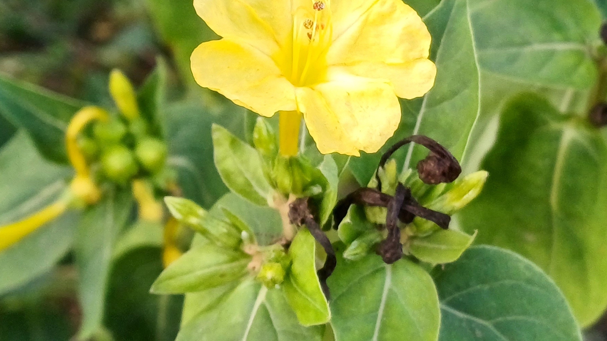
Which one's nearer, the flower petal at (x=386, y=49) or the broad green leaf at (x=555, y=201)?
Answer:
flower petal
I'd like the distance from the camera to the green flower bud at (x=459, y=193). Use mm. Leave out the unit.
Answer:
94
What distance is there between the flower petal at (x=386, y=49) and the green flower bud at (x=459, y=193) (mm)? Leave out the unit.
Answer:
16
